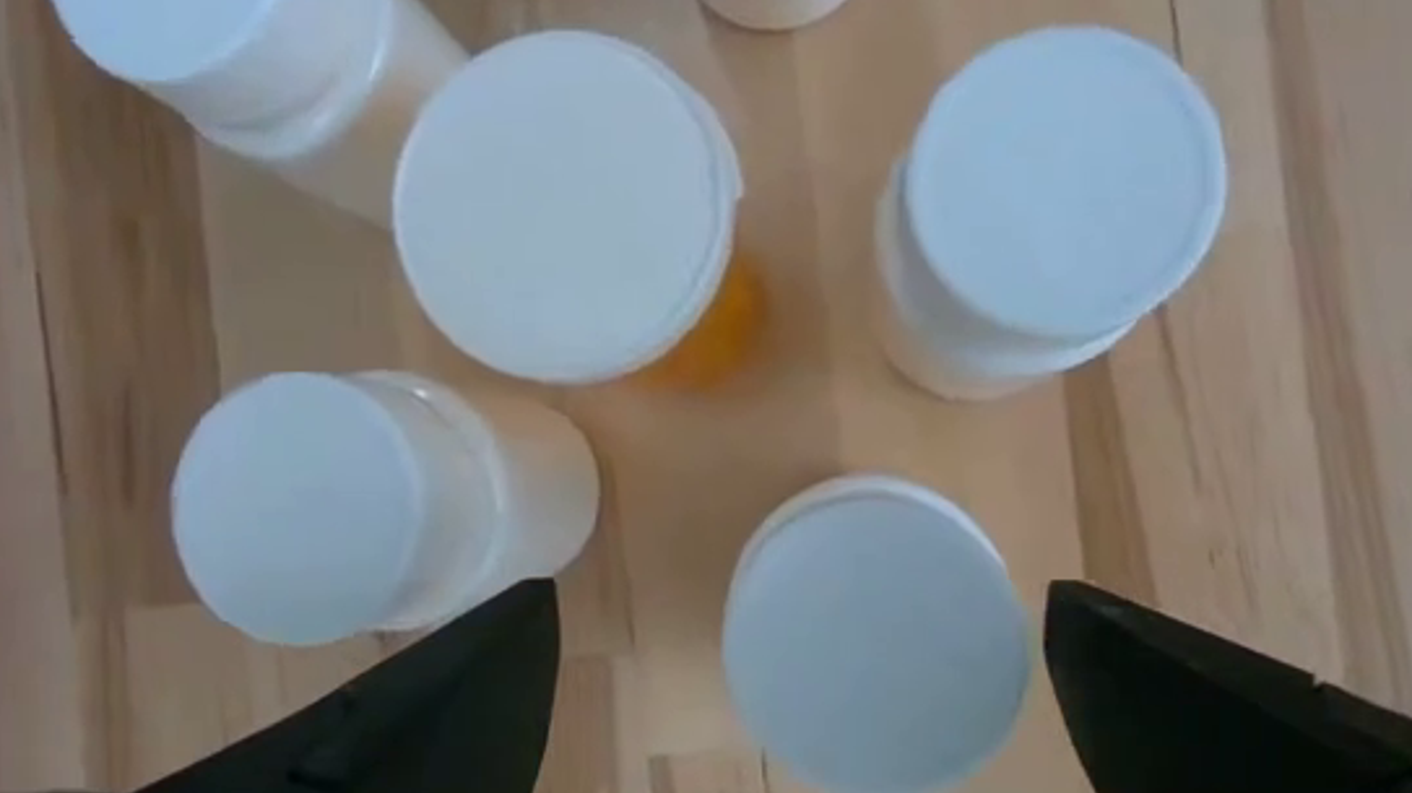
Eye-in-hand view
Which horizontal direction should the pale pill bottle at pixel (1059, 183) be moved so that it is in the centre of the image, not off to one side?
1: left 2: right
1

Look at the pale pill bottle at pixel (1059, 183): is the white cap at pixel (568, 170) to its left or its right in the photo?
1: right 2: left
2

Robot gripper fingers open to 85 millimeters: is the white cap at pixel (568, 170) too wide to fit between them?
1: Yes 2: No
2

